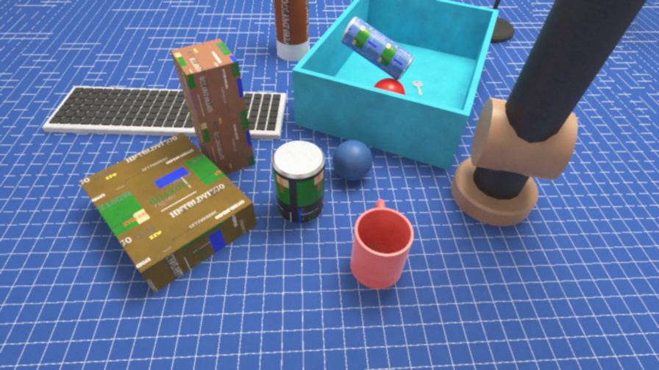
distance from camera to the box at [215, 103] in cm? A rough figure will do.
55 cm.
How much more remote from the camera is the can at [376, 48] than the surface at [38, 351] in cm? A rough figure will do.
24 cm.
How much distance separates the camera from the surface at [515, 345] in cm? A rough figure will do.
48 cm.
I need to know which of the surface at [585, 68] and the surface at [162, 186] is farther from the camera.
The surface at [162, 186].
